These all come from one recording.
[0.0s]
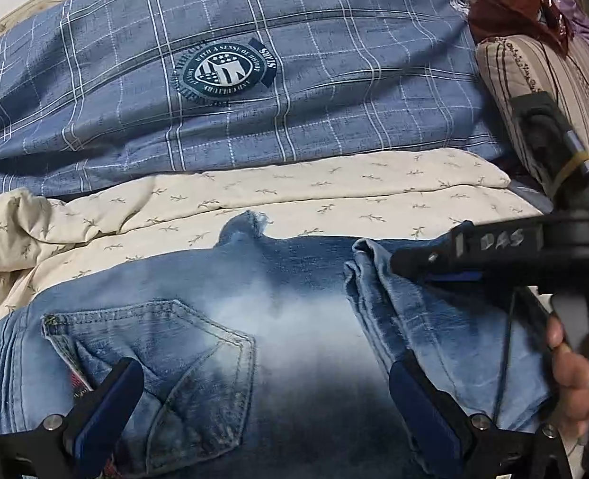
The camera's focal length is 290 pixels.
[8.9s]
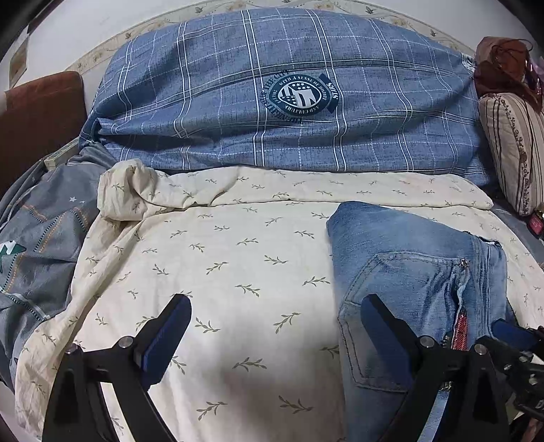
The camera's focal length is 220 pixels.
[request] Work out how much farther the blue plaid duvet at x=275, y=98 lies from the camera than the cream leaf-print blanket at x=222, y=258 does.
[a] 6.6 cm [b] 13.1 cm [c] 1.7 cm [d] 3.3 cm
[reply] b
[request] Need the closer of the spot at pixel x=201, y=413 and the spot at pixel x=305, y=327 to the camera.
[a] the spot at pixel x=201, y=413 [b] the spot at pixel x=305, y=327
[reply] a
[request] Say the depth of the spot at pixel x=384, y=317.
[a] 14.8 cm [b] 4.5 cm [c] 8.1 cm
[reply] c
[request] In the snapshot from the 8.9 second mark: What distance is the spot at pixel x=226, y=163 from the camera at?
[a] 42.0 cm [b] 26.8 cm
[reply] a
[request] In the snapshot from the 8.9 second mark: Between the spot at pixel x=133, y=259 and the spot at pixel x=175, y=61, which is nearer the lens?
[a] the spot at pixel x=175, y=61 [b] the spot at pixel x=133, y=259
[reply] b
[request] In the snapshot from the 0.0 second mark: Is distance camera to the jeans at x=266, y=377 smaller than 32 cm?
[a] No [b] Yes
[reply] b
